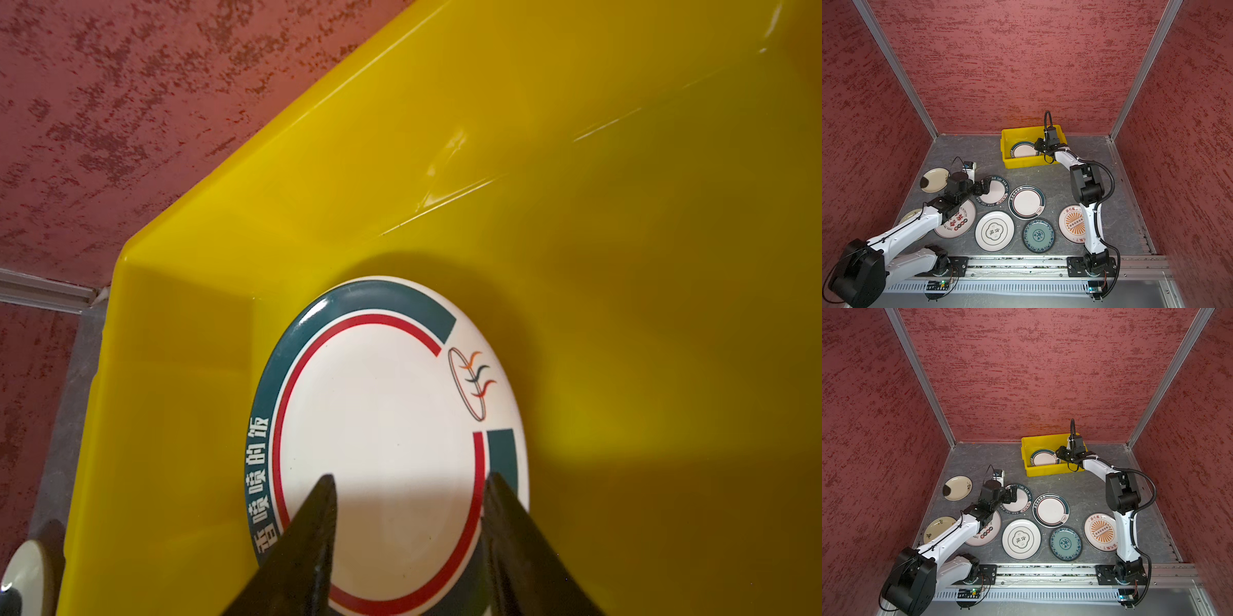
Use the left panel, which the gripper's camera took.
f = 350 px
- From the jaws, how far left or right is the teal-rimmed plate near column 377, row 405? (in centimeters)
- 1.6 centimeters left
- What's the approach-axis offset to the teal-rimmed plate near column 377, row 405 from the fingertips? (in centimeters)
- ~8.5 centimeters
